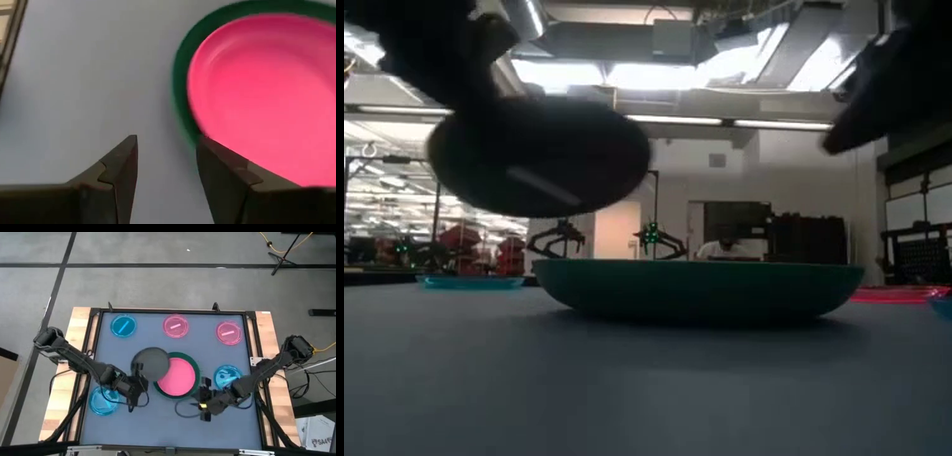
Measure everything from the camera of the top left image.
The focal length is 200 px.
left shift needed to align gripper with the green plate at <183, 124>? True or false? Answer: false
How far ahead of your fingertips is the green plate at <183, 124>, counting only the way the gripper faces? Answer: 83 mm
